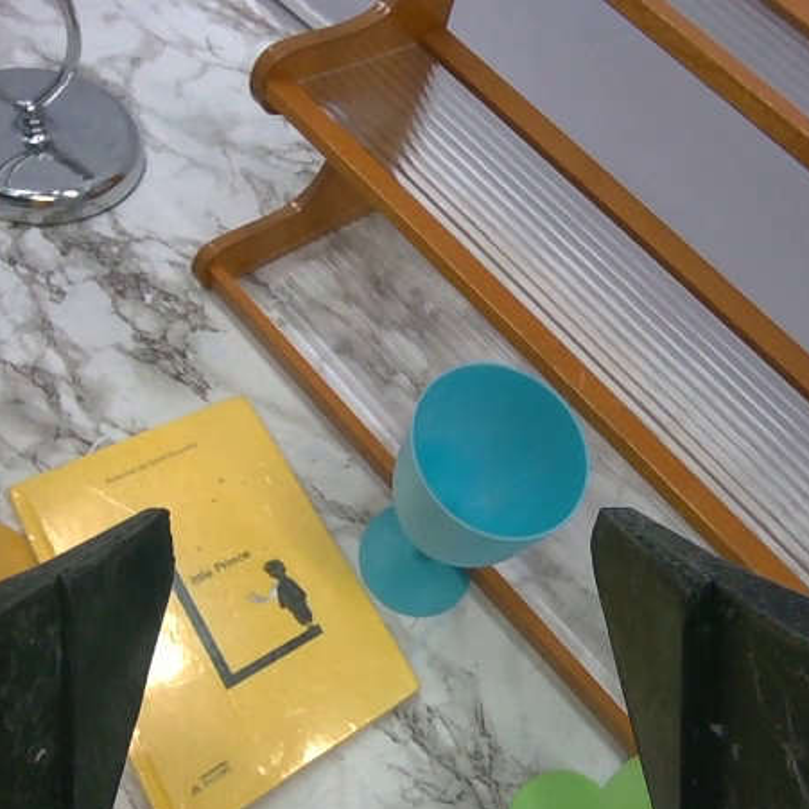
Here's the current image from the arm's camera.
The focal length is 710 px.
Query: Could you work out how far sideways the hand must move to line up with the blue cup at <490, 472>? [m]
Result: 0.048 to the right
